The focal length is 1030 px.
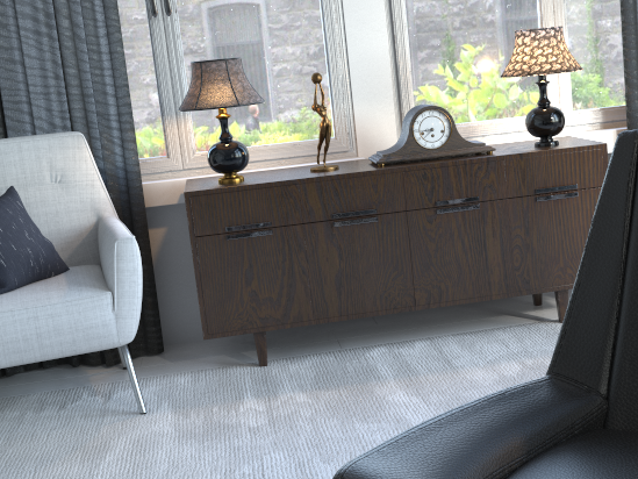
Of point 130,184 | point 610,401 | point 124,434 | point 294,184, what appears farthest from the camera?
point 130,184

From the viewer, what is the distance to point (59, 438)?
296cm

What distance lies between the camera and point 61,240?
136 inches

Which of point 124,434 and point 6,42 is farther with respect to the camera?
point 6,42

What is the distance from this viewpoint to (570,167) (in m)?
3.38

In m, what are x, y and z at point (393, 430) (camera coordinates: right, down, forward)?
(0.20, 0.50, 2.70)

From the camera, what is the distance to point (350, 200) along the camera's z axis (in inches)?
131

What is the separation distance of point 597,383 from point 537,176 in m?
1.78

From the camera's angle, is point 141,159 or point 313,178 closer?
point 313,178

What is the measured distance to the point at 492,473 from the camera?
58.1 inches

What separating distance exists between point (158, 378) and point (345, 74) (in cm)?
127

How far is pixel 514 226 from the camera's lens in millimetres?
3393

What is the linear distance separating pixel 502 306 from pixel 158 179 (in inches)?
53.1

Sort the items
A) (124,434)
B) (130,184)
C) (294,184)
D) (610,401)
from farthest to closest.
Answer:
(130,184), (294,184), (124,434), (610,401)

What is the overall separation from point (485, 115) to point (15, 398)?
1925 mm

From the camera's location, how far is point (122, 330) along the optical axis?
305cm

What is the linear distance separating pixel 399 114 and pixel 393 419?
139 centimetres

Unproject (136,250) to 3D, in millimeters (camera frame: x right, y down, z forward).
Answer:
(-525, 32, 3027)

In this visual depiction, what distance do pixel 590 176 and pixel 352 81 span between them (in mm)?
937

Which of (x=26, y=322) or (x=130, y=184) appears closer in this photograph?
(x=26, y=322)

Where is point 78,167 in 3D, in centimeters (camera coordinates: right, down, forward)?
(-78, -23, 344)

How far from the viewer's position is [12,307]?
2.97 m

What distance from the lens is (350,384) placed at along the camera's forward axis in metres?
3.13
